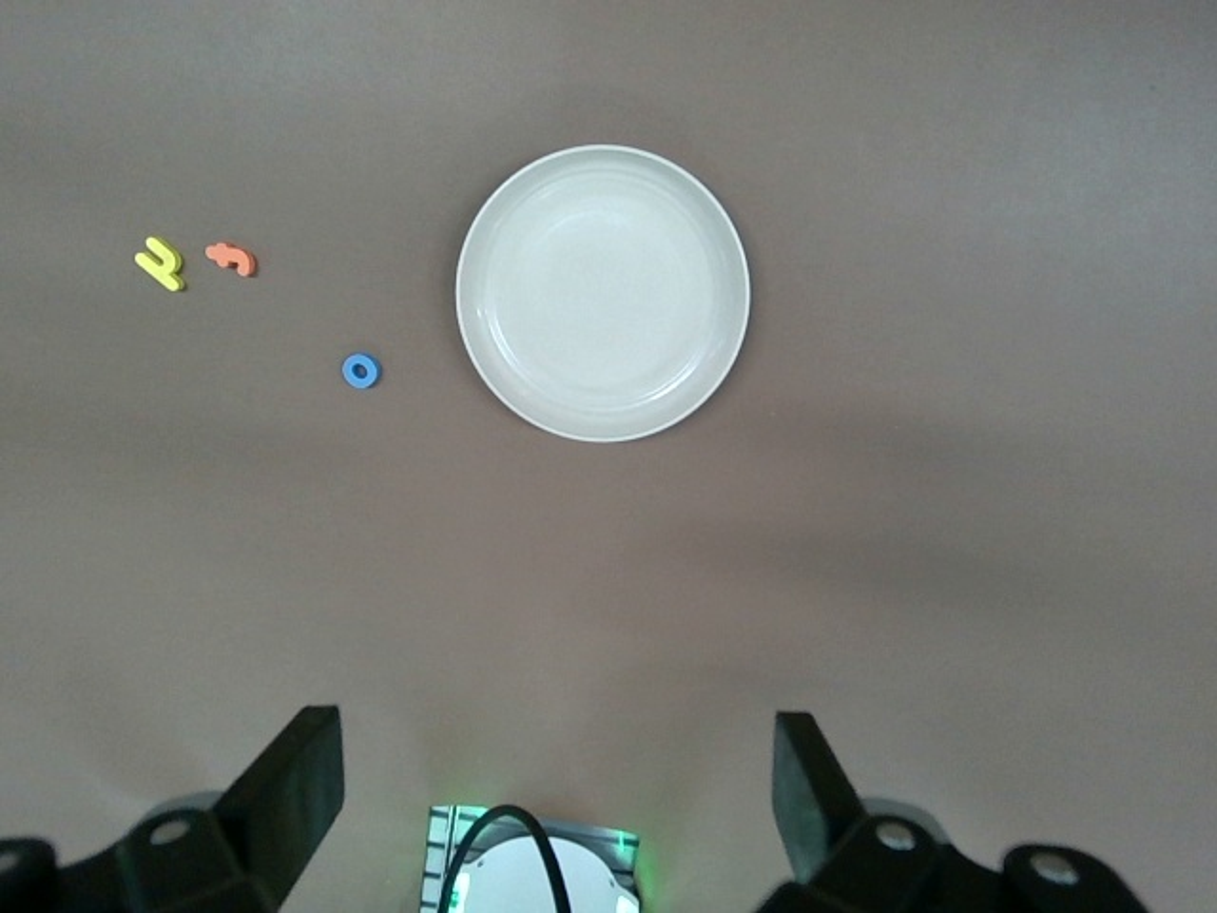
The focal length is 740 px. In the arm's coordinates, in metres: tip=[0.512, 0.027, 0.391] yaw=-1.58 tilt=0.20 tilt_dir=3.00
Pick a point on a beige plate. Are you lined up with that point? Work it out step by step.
Beige plate: at (603, 291)
Where the gripper would land: (606, 375)
Offset right in the image ≈ -0.002 m
Offset up in the image ≈ 0.060 m
Image right, in the arm's axes = (cos(yaw), sin(yaw)) = (cos(-1.58), sin(-1.58)) = (-0.009, -1.000)
Image up, in the arm's axes = (-sin(yaw), cos(yaw)) = (1.000, -0.009)
Move = offset right · image right + offset up · image up = -0.002 · (-0.009, -1.000) + 0.060 · (1.000, -0.009) = (0.060, 0.001) m
New position = tip + move = (0.512, 0.027) + (0.060, 0.001) = (0.572, 0.028) m
Distance to move = √(0.060² + 0.001²) = 0.060 m
Lined up (within 0.02 m)? 0.060 ≥ 0.02, so no
